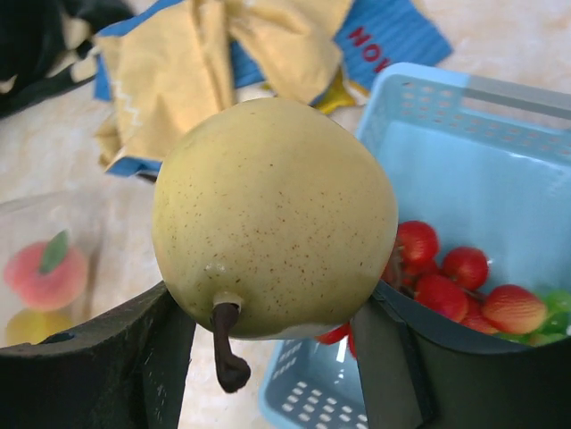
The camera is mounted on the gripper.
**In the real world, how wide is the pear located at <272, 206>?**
6.8 cm

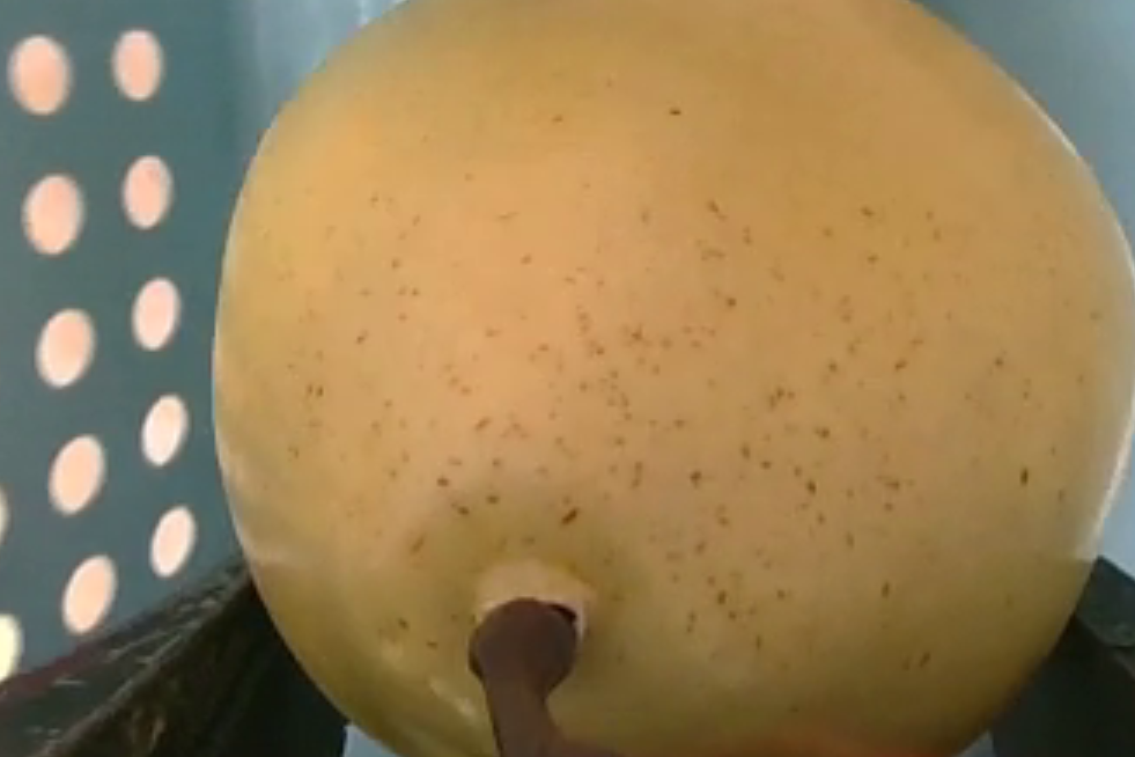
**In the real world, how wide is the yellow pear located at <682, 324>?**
6.9 cm

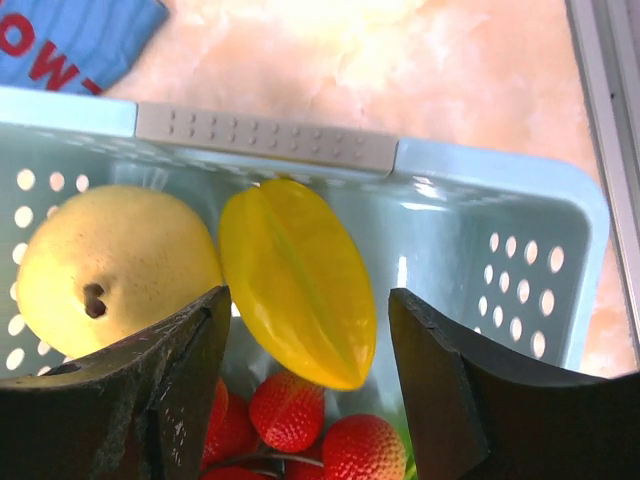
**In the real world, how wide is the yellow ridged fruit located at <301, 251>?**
5.1 cm

